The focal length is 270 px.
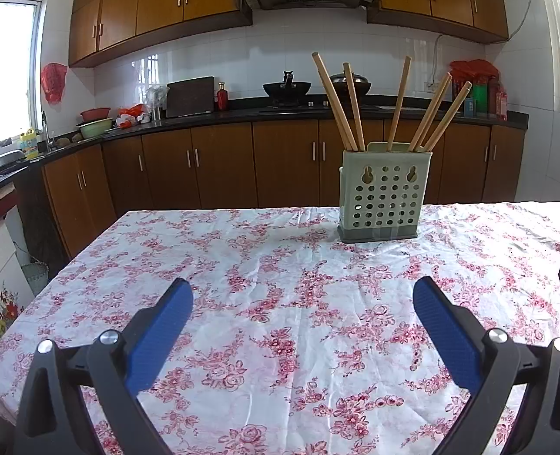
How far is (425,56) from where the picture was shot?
1.558 meters

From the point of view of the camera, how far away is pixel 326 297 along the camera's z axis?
297 mm

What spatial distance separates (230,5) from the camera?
4.089 ft

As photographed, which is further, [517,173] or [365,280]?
[517,173]

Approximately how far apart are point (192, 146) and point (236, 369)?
1.503 meters

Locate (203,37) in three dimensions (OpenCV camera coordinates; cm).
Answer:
(-64.9, -147.6, 166.4)

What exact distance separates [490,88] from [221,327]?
7.537ft

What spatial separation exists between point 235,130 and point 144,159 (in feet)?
2.172

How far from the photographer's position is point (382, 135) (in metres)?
1.381

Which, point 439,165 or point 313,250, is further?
point 439,165

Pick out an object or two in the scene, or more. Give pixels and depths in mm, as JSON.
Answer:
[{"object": "black counter", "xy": [219, 117], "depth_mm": 1459}, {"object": "pale green perforated utensil holder", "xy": [382, 195], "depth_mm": 365}]

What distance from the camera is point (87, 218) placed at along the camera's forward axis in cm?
145.7

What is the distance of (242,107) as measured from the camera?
1.877m

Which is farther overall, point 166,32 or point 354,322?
point 166,32

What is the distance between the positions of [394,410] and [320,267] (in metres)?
0.212

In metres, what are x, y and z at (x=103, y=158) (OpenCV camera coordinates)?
(-1.288, -0.465, 1.581)

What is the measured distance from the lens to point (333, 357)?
22.0 cm

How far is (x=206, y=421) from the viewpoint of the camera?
166mm
